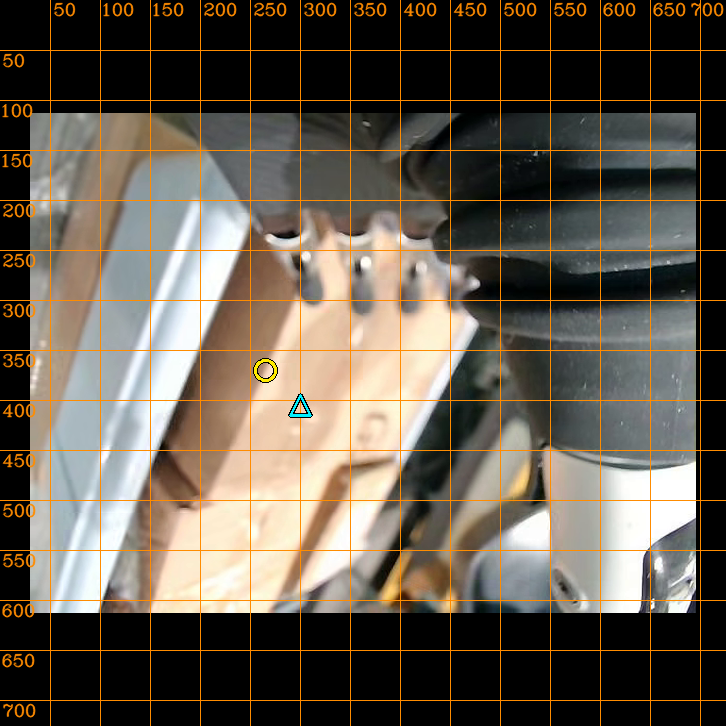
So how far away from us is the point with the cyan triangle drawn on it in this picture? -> 27.4cm
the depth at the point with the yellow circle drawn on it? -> 22.9cm
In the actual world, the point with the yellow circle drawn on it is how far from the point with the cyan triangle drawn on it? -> 5.6cm
